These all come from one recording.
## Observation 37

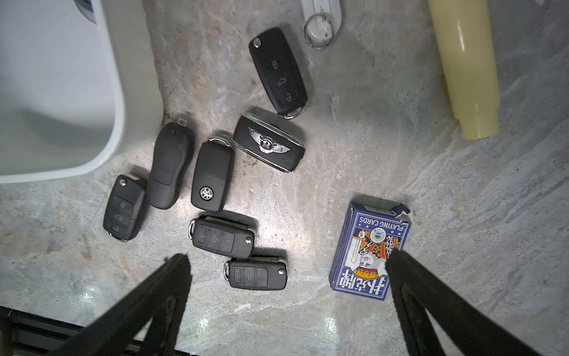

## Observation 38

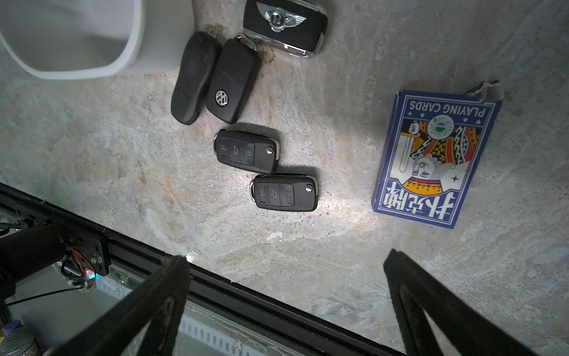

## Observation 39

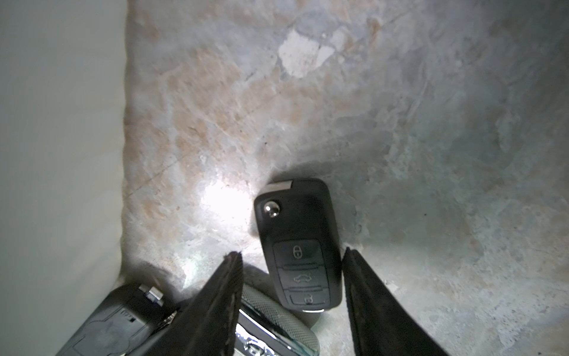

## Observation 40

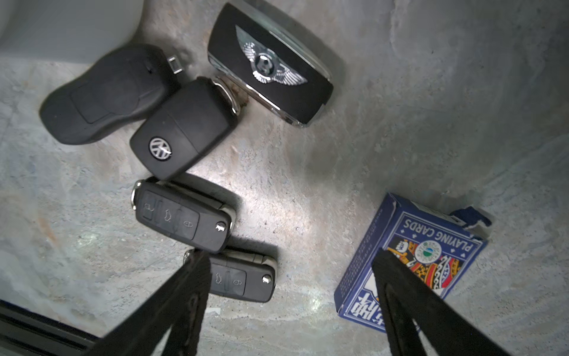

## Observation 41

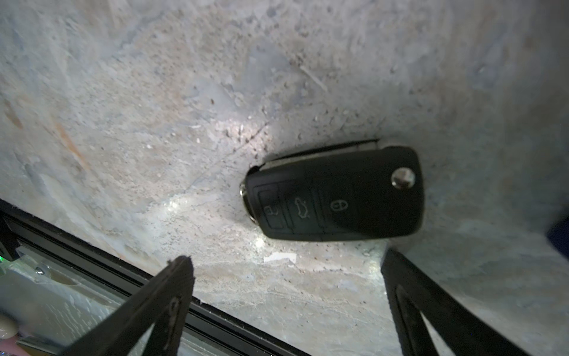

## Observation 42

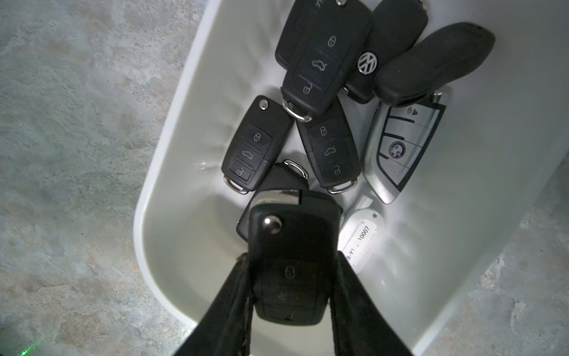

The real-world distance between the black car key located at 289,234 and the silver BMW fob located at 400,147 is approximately 113 millimeters.
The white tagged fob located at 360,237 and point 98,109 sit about 239 millimeters from each other.
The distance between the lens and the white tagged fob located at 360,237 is 155 millimeters.
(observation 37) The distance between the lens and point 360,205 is 212 millimeters.
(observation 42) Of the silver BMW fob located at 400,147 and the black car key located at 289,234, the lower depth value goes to the black car key.
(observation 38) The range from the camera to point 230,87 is 181 millimeters.
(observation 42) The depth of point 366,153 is 149 millimeters.
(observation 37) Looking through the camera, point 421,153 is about 211 millimeters away.
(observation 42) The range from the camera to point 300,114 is 141 millimeters.
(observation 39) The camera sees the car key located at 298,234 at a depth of 88 millimeters.
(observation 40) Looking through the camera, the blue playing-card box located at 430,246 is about 127 millimeters away.
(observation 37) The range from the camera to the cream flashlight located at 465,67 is 172 millimeters.
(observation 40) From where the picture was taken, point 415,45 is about 119 millimeters away.
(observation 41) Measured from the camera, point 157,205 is 118 millimeters away.
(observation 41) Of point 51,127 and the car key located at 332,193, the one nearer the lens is the car key located at 332,193.
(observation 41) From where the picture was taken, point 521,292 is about 86 millimeters away.
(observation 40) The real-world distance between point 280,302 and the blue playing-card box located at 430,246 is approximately 116 millimeters.
